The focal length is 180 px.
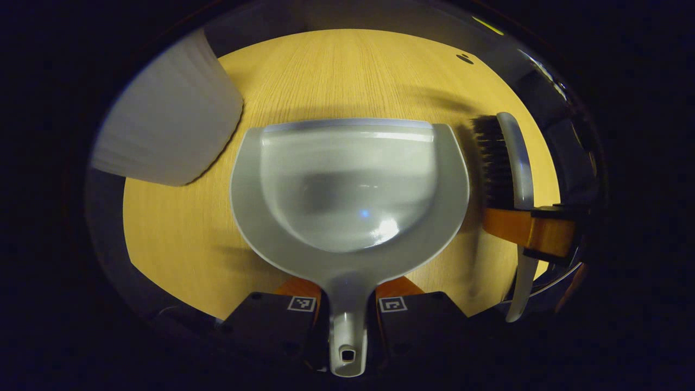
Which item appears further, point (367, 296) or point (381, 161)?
point (381, 161)

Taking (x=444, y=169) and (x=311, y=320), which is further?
(x=444, y=169)

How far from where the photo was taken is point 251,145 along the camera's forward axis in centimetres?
13.9

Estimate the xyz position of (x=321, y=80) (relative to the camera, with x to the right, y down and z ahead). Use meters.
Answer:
(-0.035, -0.179, 0.180)

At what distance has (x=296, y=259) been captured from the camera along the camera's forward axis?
0.122 metres

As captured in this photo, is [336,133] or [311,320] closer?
[311,320]

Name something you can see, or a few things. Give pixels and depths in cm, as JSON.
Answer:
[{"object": "grey dustpan", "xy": [347, 190], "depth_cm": 15.3}]

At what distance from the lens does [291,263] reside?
0.115 m

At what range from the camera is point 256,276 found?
15.1 cm

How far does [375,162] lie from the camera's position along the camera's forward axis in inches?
6.00

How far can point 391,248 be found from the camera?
134 millimetres

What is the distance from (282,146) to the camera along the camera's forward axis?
0.494ft

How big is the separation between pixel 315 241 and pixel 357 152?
0.319 feet

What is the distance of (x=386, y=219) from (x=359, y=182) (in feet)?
0.146

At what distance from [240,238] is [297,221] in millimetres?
74

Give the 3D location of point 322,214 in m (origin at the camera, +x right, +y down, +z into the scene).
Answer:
(-0.021, 0.016, 0.151)

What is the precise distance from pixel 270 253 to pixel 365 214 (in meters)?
0.087

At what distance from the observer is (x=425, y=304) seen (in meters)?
0.067
